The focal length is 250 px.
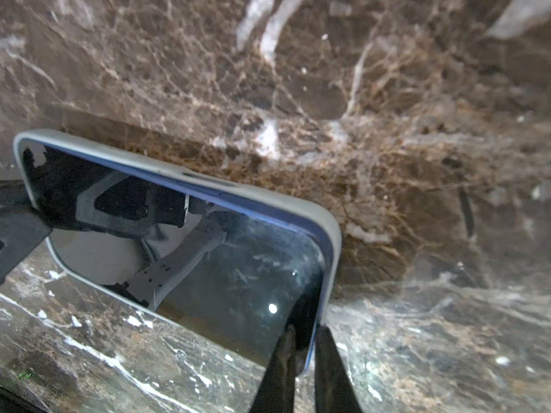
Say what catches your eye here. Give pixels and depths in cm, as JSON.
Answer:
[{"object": "pale grey phone case", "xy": [165, 165], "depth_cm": 10.5}]

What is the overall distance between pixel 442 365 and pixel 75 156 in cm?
17.2

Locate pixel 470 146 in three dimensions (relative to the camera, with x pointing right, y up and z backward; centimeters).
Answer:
(5.6, 1.6, -6.4)

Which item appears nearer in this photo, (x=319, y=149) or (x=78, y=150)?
(x=319, y=149)

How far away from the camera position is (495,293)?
0.250 ft

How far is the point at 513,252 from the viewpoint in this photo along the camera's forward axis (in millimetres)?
70

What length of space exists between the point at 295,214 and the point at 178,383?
0.16 metres

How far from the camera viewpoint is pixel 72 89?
115 millimetres

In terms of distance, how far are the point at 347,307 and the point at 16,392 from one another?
42.9 cm

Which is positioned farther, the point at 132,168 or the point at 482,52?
the point at 132,168

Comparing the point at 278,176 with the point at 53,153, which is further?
the point at 53,153

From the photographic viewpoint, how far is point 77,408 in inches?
11.01

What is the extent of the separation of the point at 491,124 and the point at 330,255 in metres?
0.06

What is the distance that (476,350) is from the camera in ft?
0.28

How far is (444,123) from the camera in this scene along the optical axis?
65 mm

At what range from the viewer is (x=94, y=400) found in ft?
0.83

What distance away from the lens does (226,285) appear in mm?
113

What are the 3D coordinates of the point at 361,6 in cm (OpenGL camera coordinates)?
(2.3, 5.1, -6.3)
